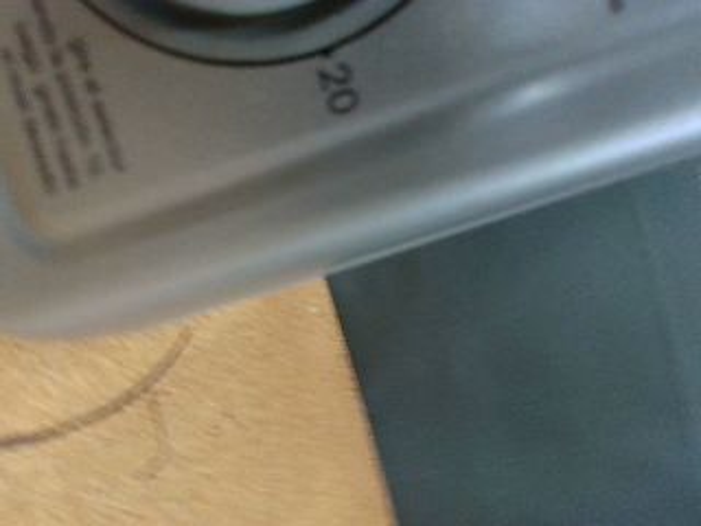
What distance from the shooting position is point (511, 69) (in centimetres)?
5.6

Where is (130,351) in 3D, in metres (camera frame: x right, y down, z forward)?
(-0.074, 0.029, 0.215)

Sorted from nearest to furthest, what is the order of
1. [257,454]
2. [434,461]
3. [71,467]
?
1. [71,467]
2. [257,454]
3. [434,461]

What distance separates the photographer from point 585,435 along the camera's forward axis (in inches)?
16.38

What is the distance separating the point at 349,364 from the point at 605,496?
0.18 m

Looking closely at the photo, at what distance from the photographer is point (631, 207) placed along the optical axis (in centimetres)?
39.2

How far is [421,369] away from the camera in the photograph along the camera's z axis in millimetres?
435

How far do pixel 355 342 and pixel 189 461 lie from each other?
21.8cm

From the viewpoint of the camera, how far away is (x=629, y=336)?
0.40 meters

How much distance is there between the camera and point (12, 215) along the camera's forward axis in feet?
0.21

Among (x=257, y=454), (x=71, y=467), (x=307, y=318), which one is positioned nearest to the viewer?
(x=71, y=467)

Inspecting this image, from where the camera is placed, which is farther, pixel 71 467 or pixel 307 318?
pixel 307 318

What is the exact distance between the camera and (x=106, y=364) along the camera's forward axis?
20.2cm

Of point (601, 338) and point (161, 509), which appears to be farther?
point (601, 338)

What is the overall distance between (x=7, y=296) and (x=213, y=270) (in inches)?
0.81

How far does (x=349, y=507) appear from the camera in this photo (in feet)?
1.23

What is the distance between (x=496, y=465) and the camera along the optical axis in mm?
432

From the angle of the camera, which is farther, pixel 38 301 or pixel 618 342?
pixel 618 342

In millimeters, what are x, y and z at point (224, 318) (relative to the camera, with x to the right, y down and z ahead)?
(-58, 25, 284)

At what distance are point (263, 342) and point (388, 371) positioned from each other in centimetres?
14.4

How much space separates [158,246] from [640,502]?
1.411ft

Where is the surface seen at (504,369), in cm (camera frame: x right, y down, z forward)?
(9.0, 6.9, 42.2)

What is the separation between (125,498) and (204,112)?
0.554 ft
